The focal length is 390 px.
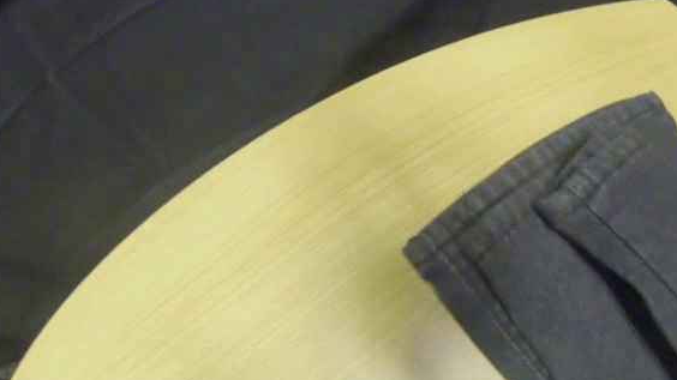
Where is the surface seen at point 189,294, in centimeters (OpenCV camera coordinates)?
(-9.2, 6.2, 21.0)

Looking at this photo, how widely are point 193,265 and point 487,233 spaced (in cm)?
17.0

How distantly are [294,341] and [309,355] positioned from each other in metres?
0.012

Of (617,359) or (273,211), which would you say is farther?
(273,211)

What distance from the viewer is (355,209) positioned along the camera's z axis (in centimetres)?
21.4

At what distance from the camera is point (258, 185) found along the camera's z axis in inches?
9.13

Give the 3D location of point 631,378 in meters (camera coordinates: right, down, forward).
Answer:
(0.153, 0.109, 0.135)

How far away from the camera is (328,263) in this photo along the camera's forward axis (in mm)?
203

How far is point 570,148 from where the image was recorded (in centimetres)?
20.5

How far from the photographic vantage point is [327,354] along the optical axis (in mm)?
181

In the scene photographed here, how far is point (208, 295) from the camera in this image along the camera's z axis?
0.679 ft

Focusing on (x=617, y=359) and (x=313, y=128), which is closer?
(x=617, y=359)

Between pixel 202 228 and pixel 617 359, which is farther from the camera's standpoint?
pixel 202 228

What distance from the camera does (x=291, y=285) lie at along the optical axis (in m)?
0.200

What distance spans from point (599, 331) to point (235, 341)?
20.0 centimetres

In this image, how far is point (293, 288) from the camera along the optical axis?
0.200 meters

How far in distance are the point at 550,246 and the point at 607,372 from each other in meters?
0.087

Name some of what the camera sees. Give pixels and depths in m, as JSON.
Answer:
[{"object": "light wooden table", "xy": [261, 296], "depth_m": 0.201}, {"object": "dark grey jeans", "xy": [645, 308], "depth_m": 0.150}]
